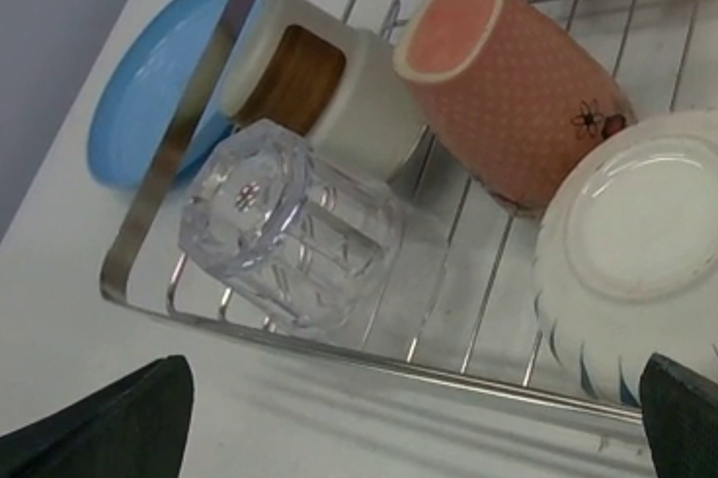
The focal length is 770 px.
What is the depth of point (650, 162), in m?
0.233
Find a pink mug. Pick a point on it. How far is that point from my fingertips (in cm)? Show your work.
Where the fingertips would meet: at (410, 354), depth ~ 14.9 cm
Pink mug: at (512, 94), depth ~ 25.7 cm
Ahead = object depth - fingertip depth = 25.7 - 14.9 = 10.8 cm
Right of the fingertips ~ 3.3 cm
Down from the fingertips ~ -7.4 cm
Total distance = sqrt(ahead**2 + right**2 + down**2) = sqrt(10.8**2 + 3.3**2 + (-7.4)**2) = 13.5 cm
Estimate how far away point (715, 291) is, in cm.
20.6
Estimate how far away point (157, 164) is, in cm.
35.5
